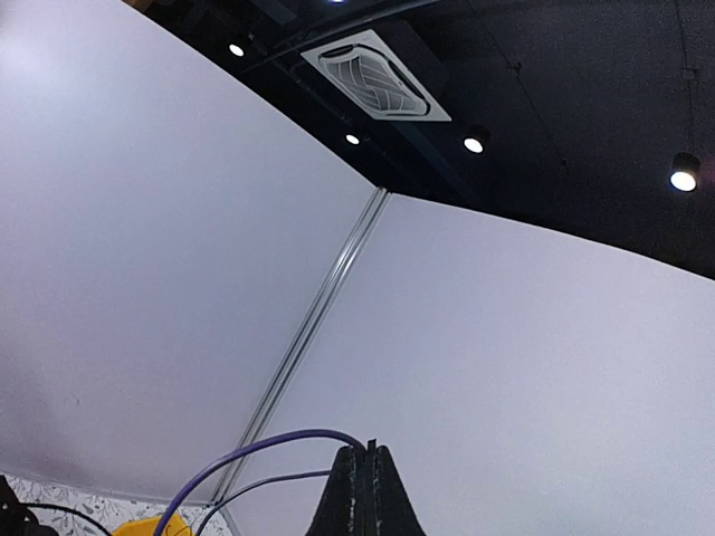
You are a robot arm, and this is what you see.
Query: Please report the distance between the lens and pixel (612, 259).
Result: approx. 51.0 cm
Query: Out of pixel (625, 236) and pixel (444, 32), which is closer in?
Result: pixel (444, 32)
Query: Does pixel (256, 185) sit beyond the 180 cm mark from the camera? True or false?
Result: false
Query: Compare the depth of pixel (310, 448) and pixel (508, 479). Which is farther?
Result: pixel (310, 448)
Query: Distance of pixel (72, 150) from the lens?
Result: approx. 50.3 cm
